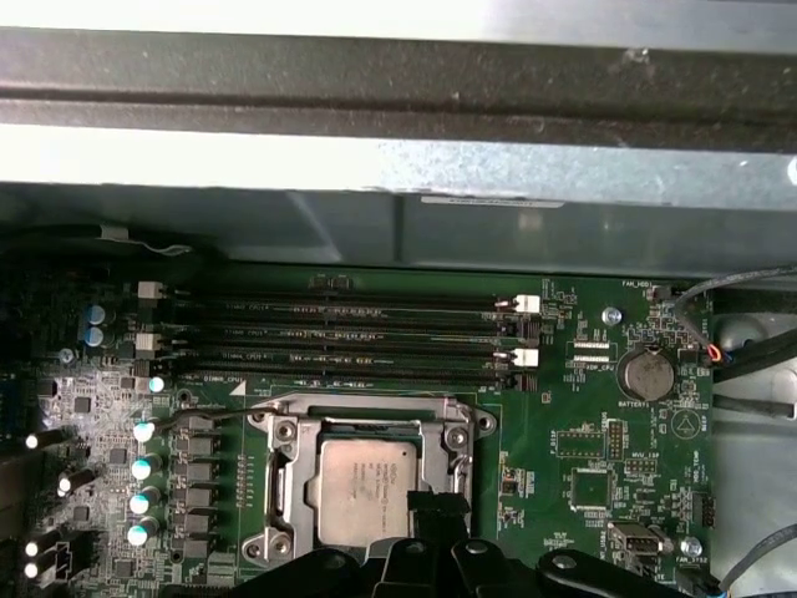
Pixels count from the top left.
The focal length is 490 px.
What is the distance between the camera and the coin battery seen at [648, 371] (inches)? 7.9 in
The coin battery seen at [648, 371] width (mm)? 23 mm
